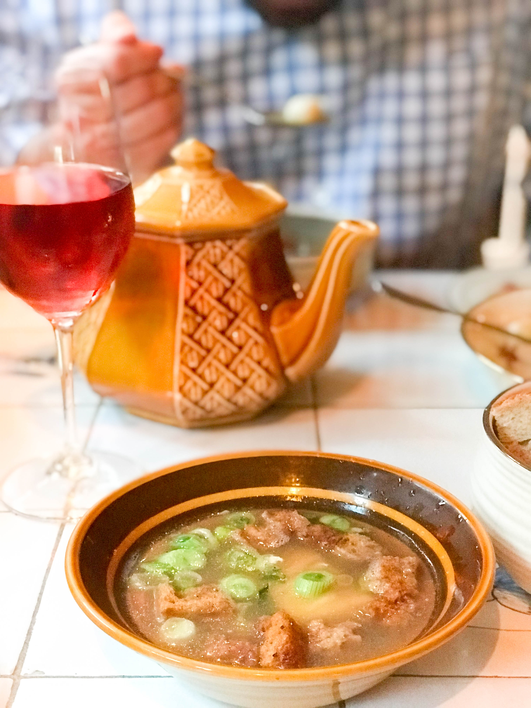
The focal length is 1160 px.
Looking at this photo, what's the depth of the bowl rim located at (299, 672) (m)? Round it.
The z-distance from the camera to the bowl rim located at (299, 672) is 0.45 m.
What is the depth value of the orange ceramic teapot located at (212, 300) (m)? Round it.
In this image, the depth of the orange ceramic teapot located at (212, 300) is roughly 0.68 m.
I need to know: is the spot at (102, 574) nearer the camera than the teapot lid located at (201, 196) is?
yes
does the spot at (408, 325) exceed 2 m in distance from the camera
no
